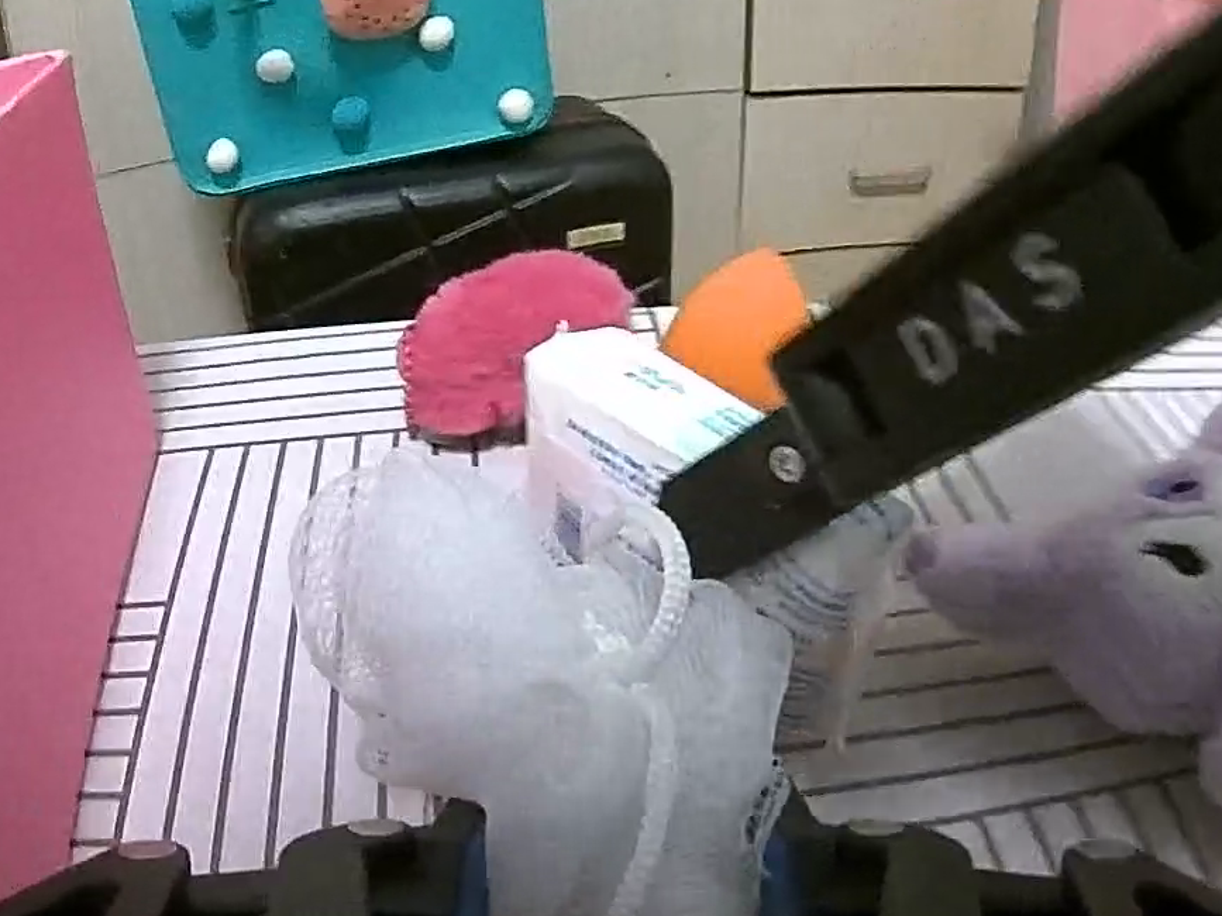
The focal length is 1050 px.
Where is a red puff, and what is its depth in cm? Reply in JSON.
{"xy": [465, 343], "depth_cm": 24.3}
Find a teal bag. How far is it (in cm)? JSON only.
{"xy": [372, 26], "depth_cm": 64.5}
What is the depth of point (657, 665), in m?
0.126
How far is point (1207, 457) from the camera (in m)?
0.195
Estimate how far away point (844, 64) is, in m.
0.959
